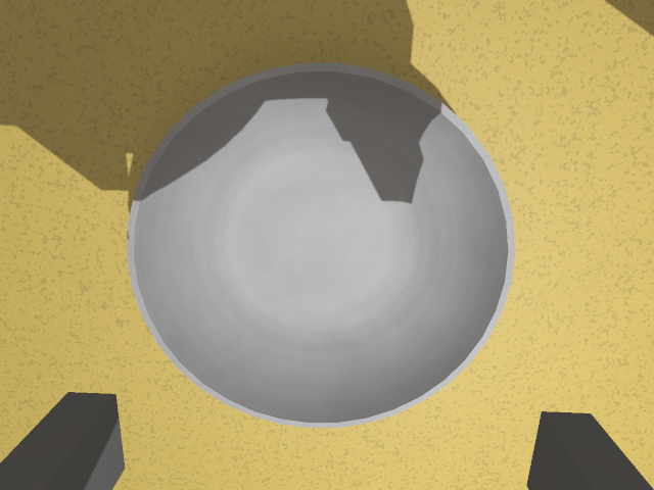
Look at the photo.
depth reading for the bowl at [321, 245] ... 22.7cm
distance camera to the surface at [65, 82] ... 20.7cm
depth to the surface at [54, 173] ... 22.0cm
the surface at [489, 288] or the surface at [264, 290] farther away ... The surface at [264, 290]
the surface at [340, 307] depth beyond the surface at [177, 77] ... 3.2cm
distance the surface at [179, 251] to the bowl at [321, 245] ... 6.8cm
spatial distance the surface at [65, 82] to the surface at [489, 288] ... 21.5cm
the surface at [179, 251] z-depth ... 21.2cm
